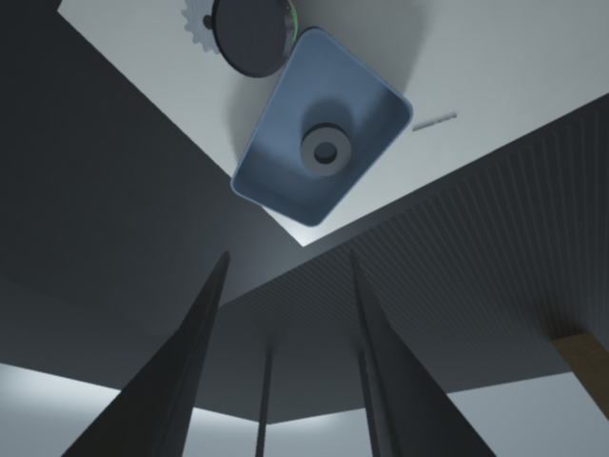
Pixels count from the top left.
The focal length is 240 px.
1. Fingertips: closer than 40 cm to the gear at (200, 23)?
Yes
2. Please identify which of the tray at (309, 104) and the drill bit at (433, 124) is closest to the gripper fingertips.
The tray
3. 20 cm forward along the gripper axis — would that still leave it short of the can at (254, 34)?
No
4. Could you tell me how far to the left or right the can at (254, 34) is from the fingers in cm?
Left 2.3 cm
5. Can you tell how far the roll of tape at (332, 161) is from the camera in cm?
33.9 cm
6. Is the spot at (604, 37) beyond where the jaws end up after a 60 cm advance along their pointing direction?
No
